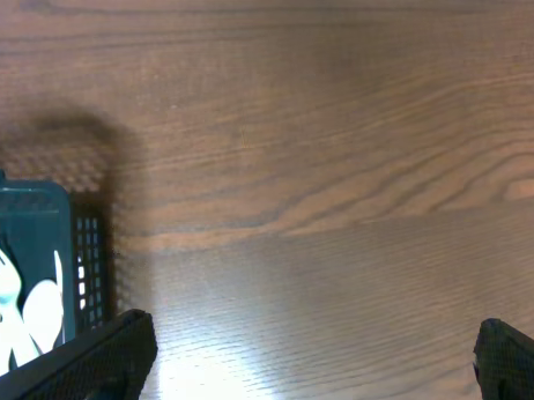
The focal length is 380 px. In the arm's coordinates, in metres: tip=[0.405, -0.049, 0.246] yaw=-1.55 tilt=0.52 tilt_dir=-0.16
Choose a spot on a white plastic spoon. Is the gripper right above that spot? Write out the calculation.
White plastic spoon: pixel (42, 308)
Spot straight below the gripper: (286, 267)
Error right in the picture: about -0.209 m
Error up in the picture: about -0.035 m
Picture right, in the arm's axes = (cos(yaw), sin(yaw)) = (cos(-1.55), sin(-1.55)) = (0.021, -1.000)
Picture up, in the arm's axes = (-sin(yaw), cos(yaw)) = (1.000, 0.021)
Move = error right * picture right + error up * picture up = -0.209 * (0.021, -1.000) + (-0.035) * (1.000, 0.021) = (-0.039, 0.208) m
New position = tip + move = (0.405, -0.049) + (-0.039, 0.208) = (0.366, 0.159) m
Distance to move = sqrt((-0.039)^2 + 0.208^2) = 0.212 m
Lined up (within 0.02 m)? 0.212 >= 0.02, so no
